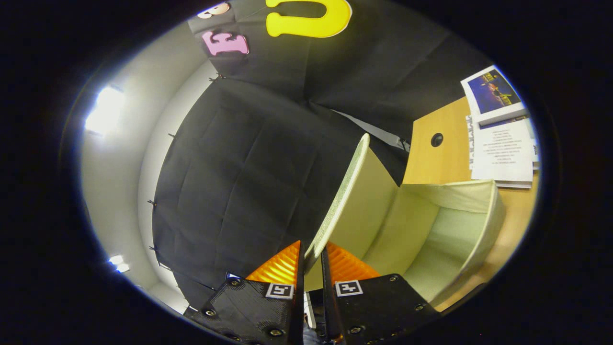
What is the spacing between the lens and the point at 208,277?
2.705ft

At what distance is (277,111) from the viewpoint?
2.871ft

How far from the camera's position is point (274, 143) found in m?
0.876

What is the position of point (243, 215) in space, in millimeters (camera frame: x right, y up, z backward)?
(-407, -255, -858)

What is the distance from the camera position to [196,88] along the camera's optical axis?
3.079 feet

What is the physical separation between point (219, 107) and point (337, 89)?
832 mm

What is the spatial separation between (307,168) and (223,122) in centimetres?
67.8

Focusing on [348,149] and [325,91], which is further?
[348,149]

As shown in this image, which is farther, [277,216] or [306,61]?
[277,216]

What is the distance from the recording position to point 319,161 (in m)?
0.875

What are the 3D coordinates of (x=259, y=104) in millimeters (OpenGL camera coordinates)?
(-332, 551, -879)

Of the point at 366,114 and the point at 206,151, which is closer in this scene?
the point at 366,114

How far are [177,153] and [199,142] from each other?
243mm

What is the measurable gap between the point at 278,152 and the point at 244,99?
0.515 metres

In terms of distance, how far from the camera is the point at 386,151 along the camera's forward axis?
0.861 m

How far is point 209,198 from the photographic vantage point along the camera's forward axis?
2.799 feet

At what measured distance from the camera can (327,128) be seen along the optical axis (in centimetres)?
86.9

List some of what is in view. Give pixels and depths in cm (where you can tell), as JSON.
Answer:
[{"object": "wooden table", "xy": [438, 158], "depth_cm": 37.1}, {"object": "storage box", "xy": [460, 229]}]
